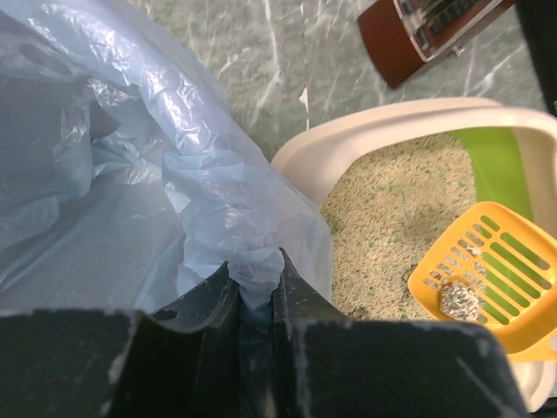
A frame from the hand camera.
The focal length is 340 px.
depth from camera for the spot at (65,157)
A rough figure will do. Estimated at 254 mm.
The spot at (438,276) or the spot at (30,137), which one's closer? That's the spot at (30,137).
If I'm looking through this camera, how far away is the spot at (327,181)? A rough figure will do. Its depth is about 249 mm.
What's the camera depth reading for the spot at (310,298)? A rough figure will do. Around 87 mm.
In this picture, how far from the camera is the spot at (543,68)? A rough figure will do. 411 mm, roughly.
Judging from the image, how far is the spot at (327,181) from the spot at (438,276)? A rough figure will do. Best guess: 127 mm.
camera to the spot at (399,121) distance pls
A rough figure will do. 277 mm or so.
How far off is the spot at (543,68) from the spot at (399,121)? A rough figure will do. They're about 280 mm apart.
